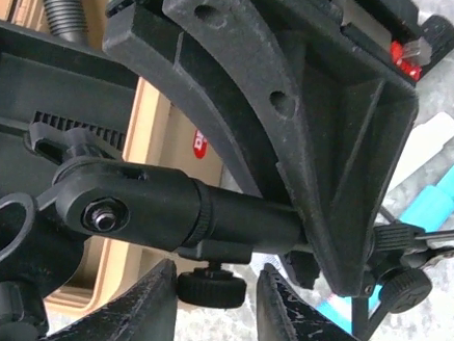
**how far left or right do the fingers have to go to be in line with the black joint knob at pixel (x=3, y=311)
Use inches.**
left: 1.8 in

